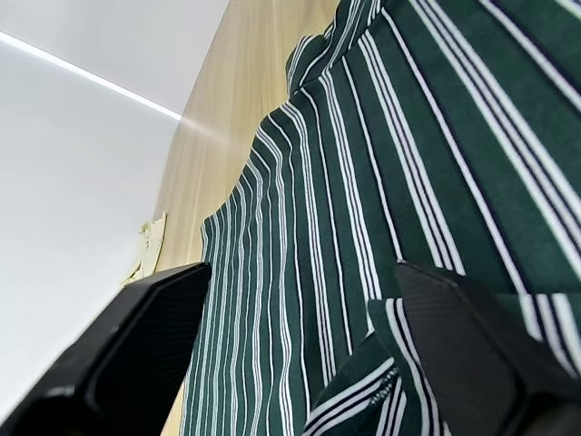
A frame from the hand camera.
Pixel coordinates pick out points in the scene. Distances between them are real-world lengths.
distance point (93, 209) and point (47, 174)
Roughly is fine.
roughly 0.13 metres
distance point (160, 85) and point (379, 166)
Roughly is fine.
roughly 0.94 metres
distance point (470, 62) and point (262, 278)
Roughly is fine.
roughly 0.19 metres
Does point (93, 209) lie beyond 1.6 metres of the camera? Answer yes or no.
no
